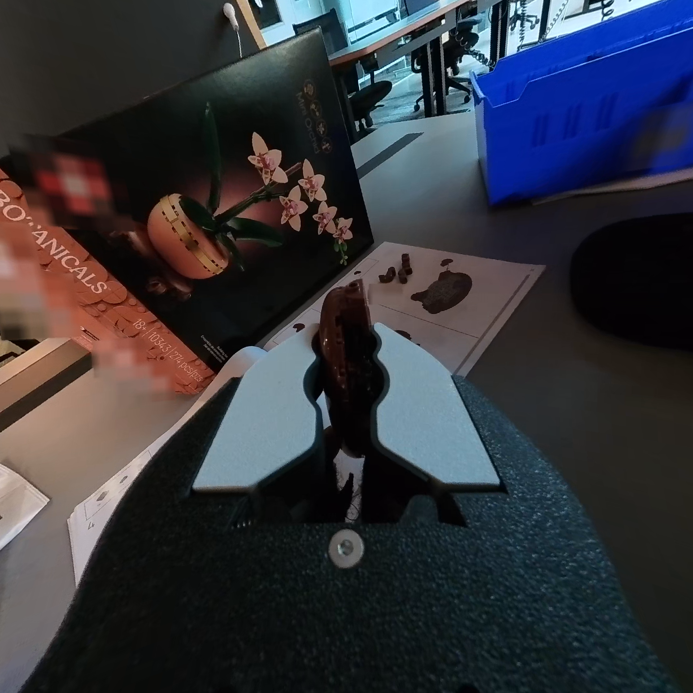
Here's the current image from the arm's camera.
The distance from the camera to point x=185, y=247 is 22.0 cm.
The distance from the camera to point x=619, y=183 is 28.5 cm.
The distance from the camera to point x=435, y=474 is 6.5 cm.
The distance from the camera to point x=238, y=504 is 6.1 cm.
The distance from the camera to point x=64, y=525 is 21.8 cm.
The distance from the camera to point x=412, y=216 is 38.1 cm.
